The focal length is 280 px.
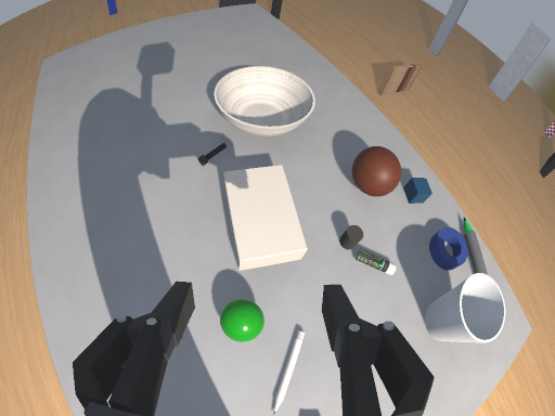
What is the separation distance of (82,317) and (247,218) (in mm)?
220

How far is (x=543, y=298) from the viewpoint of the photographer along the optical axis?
3.505 feet

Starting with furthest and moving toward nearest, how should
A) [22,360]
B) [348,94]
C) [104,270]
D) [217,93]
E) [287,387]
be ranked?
[22,360] > [348,94] > [217,93] > [104,270] > [287,387]

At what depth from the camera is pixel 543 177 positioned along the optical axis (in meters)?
1.59

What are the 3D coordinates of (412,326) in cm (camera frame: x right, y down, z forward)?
(16.2, 14.2, 29.2)

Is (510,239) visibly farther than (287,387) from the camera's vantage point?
Yes

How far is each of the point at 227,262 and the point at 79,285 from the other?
179 millimetres

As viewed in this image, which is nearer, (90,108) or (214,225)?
(214,225)

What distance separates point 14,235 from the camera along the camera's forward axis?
0.87 meters

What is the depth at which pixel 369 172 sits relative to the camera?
32.8 cm

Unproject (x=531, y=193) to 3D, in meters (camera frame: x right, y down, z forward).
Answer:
(1.840, -0.106, 1.466)

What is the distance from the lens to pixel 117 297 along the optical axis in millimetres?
265

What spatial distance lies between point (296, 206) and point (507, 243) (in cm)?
154.4

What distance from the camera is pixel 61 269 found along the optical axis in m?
0.27

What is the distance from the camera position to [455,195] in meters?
1.30

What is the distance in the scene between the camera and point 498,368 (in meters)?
0.27

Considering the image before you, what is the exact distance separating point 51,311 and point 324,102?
0.51 metres
